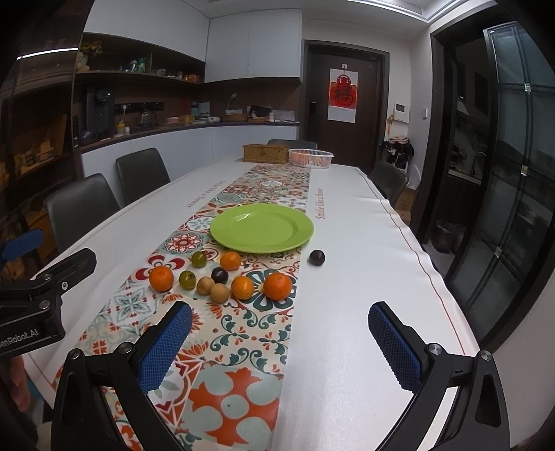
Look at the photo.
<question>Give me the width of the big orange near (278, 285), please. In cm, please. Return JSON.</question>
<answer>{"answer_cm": 3.9}</answer>
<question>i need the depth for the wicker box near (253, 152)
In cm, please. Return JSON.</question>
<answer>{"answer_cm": 116.3}</answer>
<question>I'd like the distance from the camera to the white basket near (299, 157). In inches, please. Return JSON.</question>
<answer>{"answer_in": 43.7}</answer>
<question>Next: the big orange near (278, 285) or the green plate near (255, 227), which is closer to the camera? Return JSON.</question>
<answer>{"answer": "big orange"}</answer>
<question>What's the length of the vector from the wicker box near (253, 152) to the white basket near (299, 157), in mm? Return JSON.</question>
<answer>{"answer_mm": 272}</answer>
